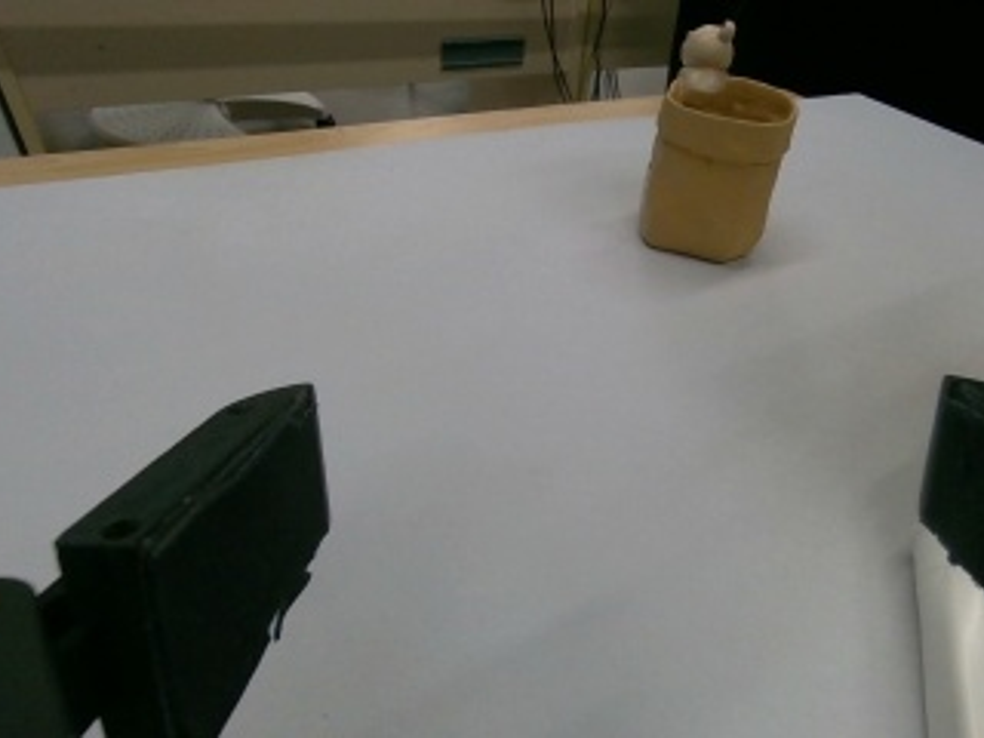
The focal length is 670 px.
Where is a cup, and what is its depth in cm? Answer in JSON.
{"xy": [711, 170], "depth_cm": 32.0}
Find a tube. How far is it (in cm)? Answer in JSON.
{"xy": [964, 678], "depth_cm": 16.9}
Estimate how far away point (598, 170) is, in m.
0.438
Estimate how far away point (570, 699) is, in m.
0.168
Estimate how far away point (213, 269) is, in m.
0.302
